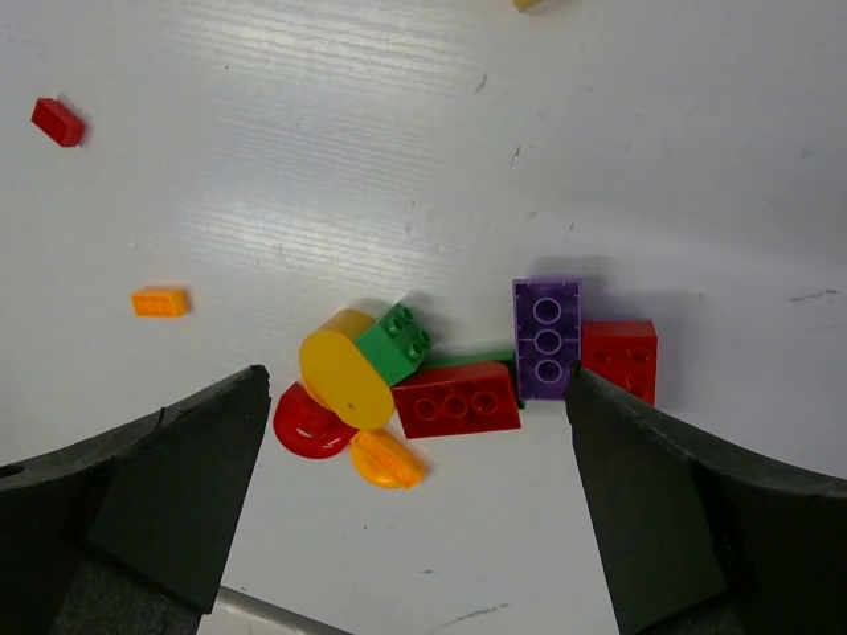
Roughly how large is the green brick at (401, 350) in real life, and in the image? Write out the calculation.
Real span ≈ 3.2 cm
Opposite edges: (378, 322), (417, 370)
Span in the image = √((417 − 378)² + (370 − 322)²) = 62 px
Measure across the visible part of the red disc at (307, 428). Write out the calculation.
Real span ≈ 4.8 cm
Opposite edges: (278, 404), (338, 453)
Span in the image = √((338 − 278)² + (453 − 404)²) = 77 px
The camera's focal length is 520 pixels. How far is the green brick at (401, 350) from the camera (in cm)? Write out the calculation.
Depth = focal length × real span ÷ span in the image = 520 × 3.2 ÷ 62 = 26.8 cm
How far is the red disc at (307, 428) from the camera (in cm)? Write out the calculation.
Depth = focal length × real span ÷ span in the image = 520 × 4.8 ÷ 77 = 32.4 cm
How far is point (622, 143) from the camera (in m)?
0.234
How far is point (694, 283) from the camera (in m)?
0.247
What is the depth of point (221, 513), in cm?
11.8
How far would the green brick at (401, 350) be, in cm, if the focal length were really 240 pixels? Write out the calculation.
Depth = focal length × real span ÷ span in the image = 240 × 3.2 ÷ 62 = 12.4 cm
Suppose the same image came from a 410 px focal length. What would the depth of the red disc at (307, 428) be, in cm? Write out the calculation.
Depth = focal length × real span ÷ span in the image = 410 × 4.8 ÷ 77 = 25.6 cm
